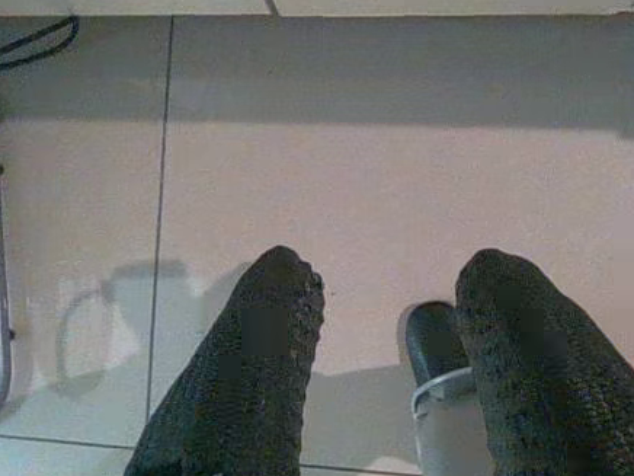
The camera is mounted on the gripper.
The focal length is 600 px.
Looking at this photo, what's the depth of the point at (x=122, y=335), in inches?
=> 28.2 in
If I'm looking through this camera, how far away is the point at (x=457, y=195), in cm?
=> 65.6 cm
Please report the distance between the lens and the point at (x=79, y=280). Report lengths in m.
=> 0.727 m
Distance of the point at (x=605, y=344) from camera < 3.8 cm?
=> No
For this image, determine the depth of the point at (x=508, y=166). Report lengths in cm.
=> 64.7 cm
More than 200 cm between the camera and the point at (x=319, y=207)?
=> No
